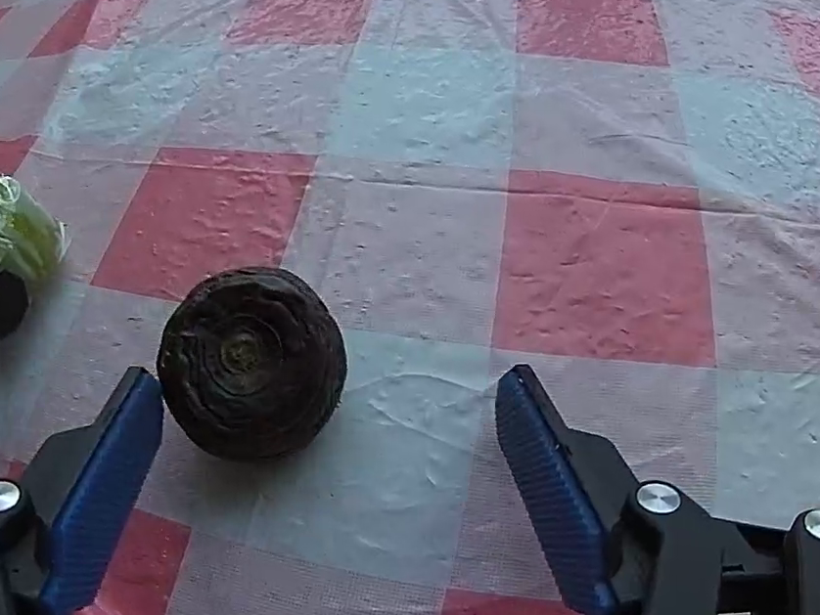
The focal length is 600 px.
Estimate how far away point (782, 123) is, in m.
0.159
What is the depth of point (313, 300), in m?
0.126
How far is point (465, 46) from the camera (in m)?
0.204
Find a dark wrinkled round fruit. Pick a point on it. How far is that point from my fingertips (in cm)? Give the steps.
Where the fingertips would meet: at (336, 392), depth ≈ 12.9 cm
Dark wrinkled round fruit: at (253, 366), depth ≈ 11.7 cm
Forward = object depth - fingertip depth = 11.7 - 12.9 = -1.2 cm
Right of the fingertips ≈ -1.7 cm
Down from the fingertips ≈ -0.9 cm
Straight-line distance = √(forward² + right² + down²) = √((-1.2)² + (-1.7)² + (-0.9)²) = 2.3 cm
